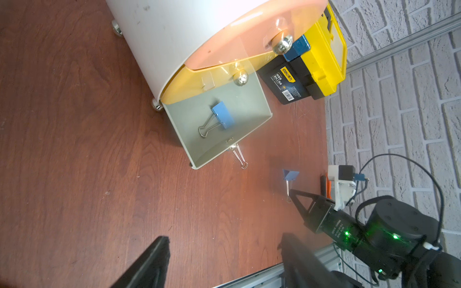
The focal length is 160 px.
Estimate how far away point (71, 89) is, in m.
0.23
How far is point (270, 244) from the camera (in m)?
0.44
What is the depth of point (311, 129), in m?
0.67
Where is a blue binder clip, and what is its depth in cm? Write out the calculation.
Position in the image: (221, 113)
Edges: (198, 130), (229, 112)
Size in pixels = sqrt((229 - 198)**2 + (130 - 112)**2) = 36 px
Real size ~ 8.0 cm
Distance from the camera = focal length * real size / size in pixels = 160 * 8.0 / 36 = 35.6 cm
